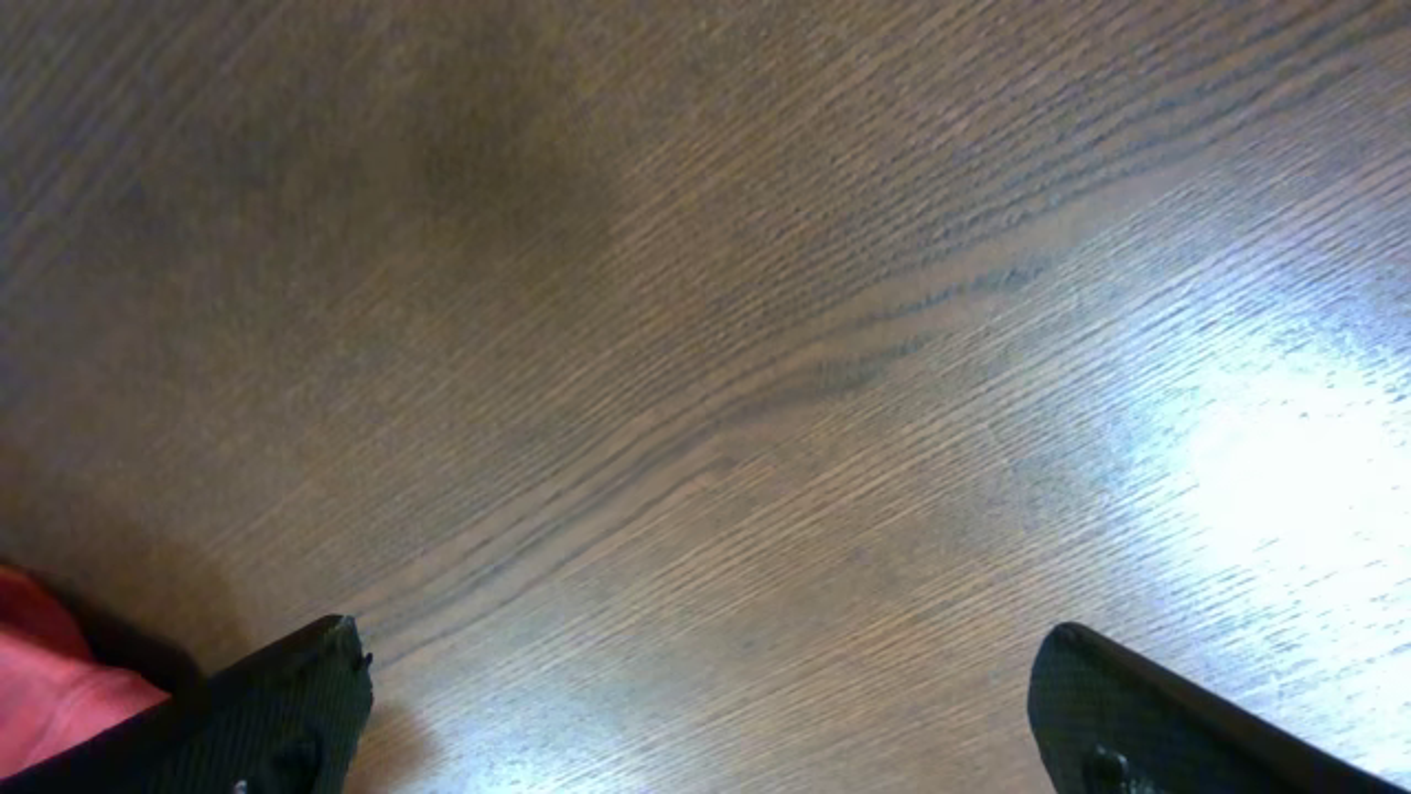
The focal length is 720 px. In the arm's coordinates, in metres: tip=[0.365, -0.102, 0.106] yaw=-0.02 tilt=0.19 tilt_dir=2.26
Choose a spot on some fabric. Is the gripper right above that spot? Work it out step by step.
Fabric: pixel (71, 695)
Spot straight below the gripper: (749, 406)
Offset right in the picture: about -0.230 m
Offset up in the picture: about -0.111 m
Picture right, in the arm's axes = (cos(yaw), sin(yaw)) = (cos(-0.02), sin(-0.02)) = (1.000, -0.020)
Picture up, in the arm's axes = (-sin(yaw), cos(yaw)) = (0.020, 1.000)
Move = offset right * picture right + offset up * picture up = -0.230 * (1.000, -0.020) + (-0.111) * (0.020, 1.000) = (-0.232, -0.106) m
Target = tip + move = (0.365, -0.102) + (-0.232, -0.106) = (0.133, -0.208) m
Distance to move = sqrt((-0.232)^2 + (-0.106)^2) = 0.255 m
Lined up (within 0.02 m)? 0.255 >= 0.02, so no
